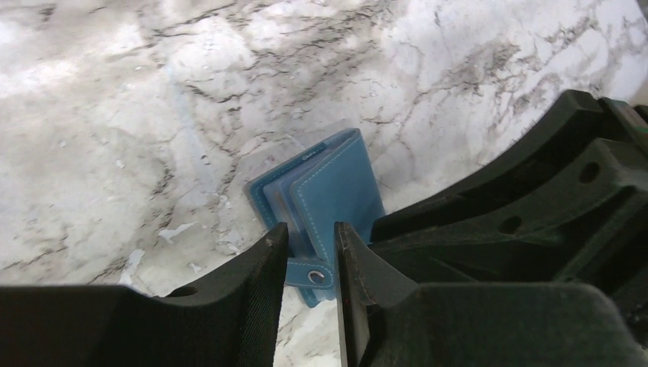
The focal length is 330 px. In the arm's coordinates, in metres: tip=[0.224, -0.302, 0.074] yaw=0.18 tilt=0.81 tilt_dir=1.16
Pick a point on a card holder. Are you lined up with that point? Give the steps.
Card holder: pixel (318, 191)
Where the gripper would land if it went straight down: (268, 202)
Offset right in the picture ≈ 0.020 m
Offset up in the picture ≈ 0.009 m
Picture right, in the arm's axes = (cos(yaw), sin(yaw)) = (cos(0.18), sin(0.18)) = (0.984, 0.179)
Picture up, in the arm's axes = (-sin(yaw), cos(yaw)) = (-0.179, 0.984)
Move = offset right × picture right + offset up × picture up = 0.020 × (0.984, 0.179) + 0.009 × (-0.179, 0.984) = (0.018, 0.012) m
Target = tip + move = (0.224, -0.302) + (0.018, 0.012) = (0.242, -0.290) m
Distance to move = √(0.018² + 0.012²) = 0.022 m
Lined up (within 0.02 m)? 0.022 ≥ 0.02, so no
